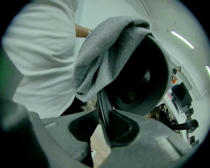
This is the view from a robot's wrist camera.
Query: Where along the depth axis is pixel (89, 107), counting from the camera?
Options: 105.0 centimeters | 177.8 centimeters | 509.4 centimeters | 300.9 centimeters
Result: 105.0 centimeters
